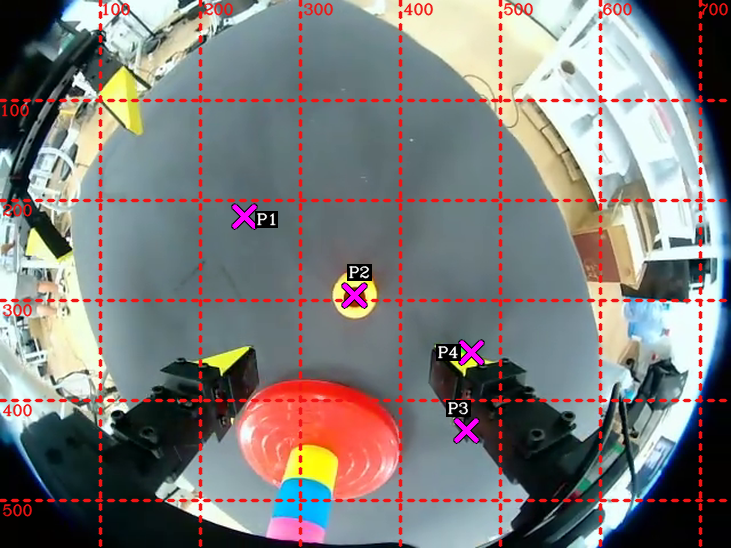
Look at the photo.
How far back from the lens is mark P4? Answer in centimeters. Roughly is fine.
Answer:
19 centimetres.
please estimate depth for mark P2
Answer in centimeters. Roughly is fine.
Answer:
15 centimetres.
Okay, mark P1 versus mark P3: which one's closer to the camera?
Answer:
Mark P3.
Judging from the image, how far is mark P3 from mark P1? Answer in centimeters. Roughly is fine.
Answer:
22 centimetres.
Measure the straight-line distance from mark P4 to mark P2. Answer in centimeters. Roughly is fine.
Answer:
13 centimetres.
